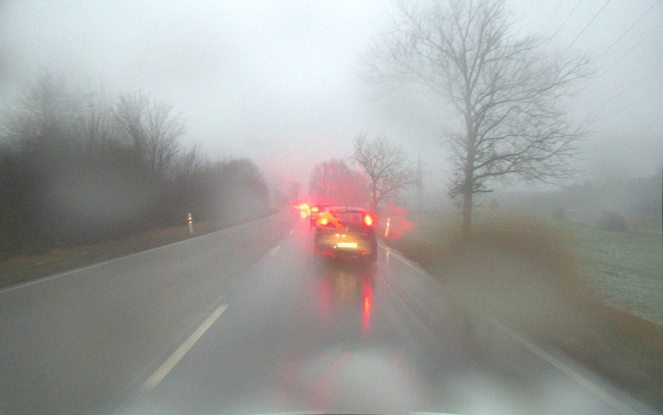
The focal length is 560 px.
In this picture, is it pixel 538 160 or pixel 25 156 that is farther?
pixel 538 160

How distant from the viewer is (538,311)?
818 cm

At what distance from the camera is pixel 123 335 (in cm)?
665

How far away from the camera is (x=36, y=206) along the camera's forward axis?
72.8ft

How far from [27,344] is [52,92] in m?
19.6

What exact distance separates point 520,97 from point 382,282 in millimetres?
15419

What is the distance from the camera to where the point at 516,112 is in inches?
928

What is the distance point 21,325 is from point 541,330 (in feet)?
21.3

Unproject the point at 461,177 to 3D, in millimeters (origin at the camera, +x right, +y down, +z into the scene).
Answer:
(6107, -1242, 27235)

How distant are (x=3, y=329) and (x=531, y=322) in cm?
671

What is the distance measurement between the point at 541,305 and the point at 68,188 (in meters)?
20.0

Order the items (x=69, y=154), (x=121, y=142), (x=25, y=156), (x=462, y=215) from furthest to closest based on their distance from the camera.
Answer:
(x=121, y=142), (x=462, y=215), (x=69, y=154), (x=25, y=156)

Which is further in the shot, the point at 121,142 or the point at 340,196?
the point at 121,142

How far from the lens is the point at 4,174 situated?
762 inches

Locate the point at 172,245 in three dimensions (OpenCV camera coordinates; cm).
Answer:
(-585, 139, 1986)

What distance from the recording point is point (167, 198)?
37728 mm

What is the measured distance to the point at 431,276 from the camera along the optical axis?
12011 mm

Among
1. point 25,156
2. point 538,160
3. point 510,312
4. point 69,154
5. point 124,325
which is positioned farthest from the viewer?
point 538,160

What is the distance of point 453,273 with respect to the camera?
1255cm

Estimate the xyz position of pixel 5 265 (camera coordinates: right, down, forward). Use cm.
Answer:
(-850, 149, 1432)

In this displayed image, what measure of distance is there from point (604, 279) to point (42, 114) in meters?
32.7

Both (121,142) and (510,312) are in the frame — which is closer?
(510,312)

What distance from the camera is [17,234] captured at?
19467mm
